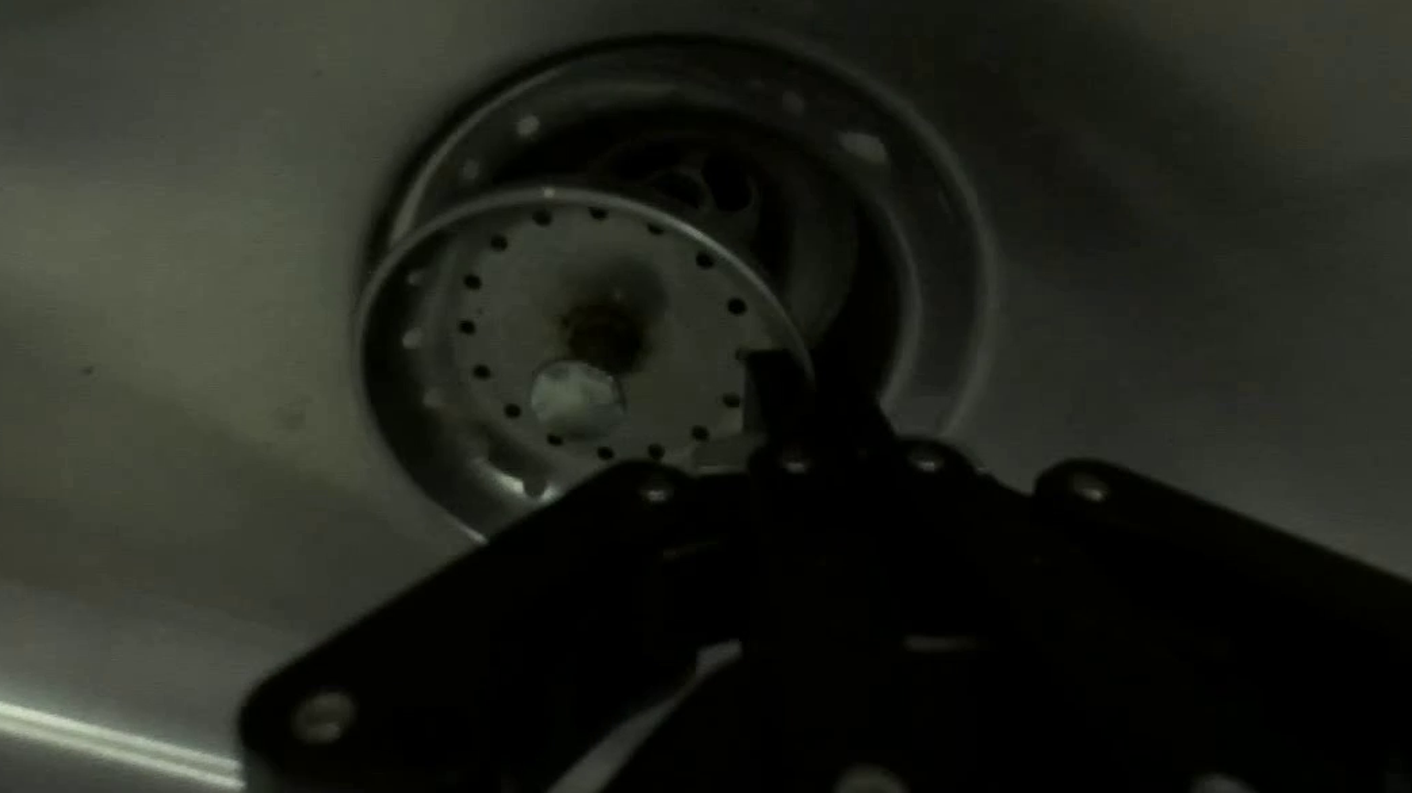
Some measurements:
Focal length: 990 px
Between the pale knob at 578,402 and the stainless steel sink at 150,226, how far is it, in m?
0.087
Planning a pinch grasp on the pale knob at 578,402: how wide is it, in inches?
0.7
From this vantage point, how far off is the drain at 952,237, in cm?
17.9
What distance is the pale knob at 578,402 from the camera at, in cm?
17.6
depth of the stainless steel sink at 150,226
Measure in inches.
7.3
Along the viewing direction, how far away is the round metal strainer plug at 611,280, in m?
0.168
